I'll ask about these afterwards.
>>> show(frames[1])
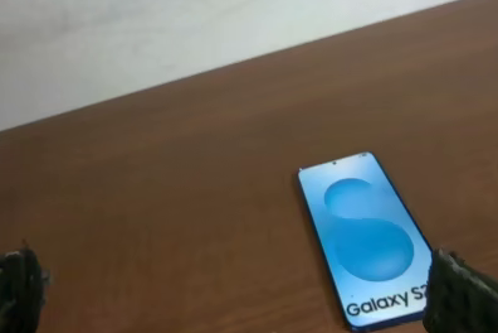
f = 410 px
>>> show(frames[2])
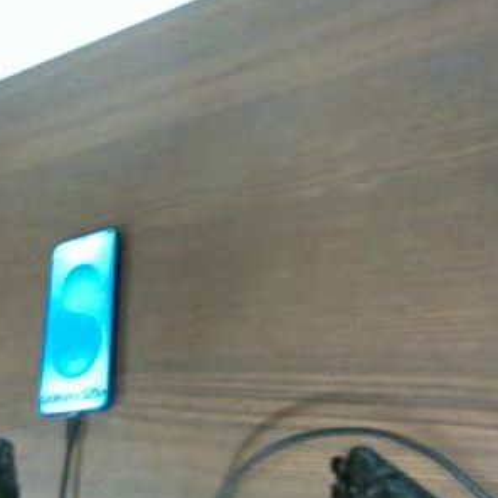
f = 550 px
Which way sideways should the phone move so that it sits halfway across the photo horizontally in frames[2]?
Right.
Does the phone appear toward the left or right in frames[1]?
Right.
